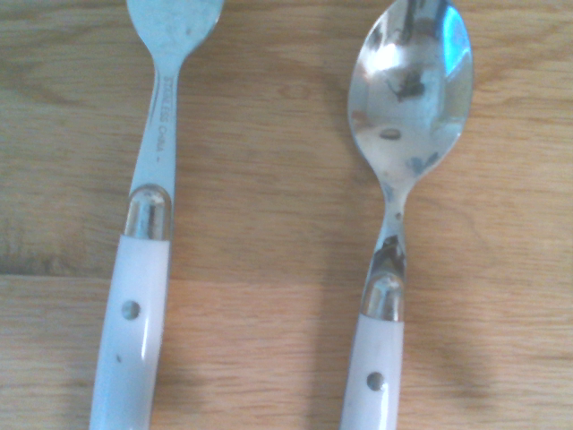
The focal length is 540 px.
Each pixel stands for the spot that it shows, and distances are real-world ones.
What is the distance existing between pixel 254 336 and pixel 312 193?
0.151 feet

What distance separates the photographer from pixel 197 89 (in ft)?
0.533

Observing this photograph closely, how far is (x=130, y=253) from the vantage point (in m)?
0.142

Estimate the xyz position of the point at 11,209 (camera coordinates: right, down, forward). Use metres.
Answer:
(-0.080, 0.000, 0.160)

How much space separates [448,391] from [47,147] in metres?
0.139

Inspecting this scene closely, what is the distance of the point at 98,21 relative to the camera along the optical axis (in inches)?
6.36

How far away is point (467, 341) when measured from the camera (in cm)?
16.3

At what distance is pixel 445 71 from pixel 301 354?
90 mm

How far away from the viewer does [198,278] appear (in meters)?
0.161

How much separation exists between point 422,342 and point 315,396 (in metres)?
0.035

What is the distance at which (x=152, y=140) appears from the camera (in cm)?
14.7

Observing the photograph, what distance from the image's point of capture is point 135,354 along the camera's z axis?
14.1cm

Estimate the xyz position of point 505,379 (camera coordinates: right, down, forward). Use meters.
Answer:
(0.065, 0.050, 0.163)

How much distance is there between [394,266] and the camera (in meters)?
0.149

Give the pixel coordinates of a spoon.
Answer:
[397, 179]
